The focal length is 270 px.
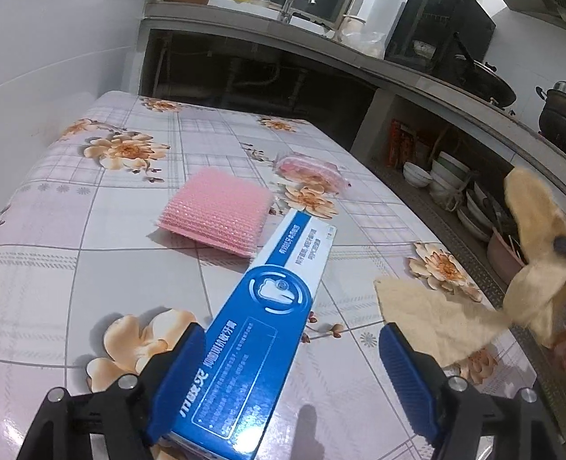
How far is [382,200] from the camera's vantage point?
0.43m

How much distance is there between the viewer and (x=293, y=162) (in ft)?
1.25

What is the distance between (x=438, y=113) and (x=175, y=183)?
0.85 metres

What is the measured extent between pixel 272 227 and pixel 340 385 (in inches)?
6.43

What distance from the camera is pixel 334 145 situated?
0.61 m

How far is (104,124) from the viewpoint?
351 millimetres

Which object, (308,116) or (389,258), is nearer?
(389,258)

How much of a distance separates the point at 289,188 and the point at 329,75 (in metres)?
1.24

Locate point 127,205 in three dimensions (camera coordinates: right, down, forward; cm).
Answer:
(-14.7, -2.6, 23.1)

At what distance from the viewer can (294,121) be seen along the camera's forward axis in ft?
2.29

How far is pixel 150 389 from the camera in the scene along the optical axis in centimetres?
6.5

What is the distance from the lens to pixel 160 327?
0.493 feet

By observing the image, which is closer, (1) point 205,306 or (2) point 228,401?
(2) point 228,401

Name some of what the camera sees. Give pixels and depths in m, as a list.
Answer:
- blue toothpaste box (252, 324): 0.131 m
- tabletop (67, 271): 0.151 m

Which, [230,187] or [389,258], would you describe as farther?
[389,258]

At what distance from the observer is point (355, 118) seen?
57.60 inches

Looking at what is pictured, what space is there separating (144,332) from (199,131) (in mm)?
380

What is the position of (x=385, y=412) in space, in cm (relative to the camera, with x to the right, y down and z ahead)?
(6.9, 11.9, 14.3)
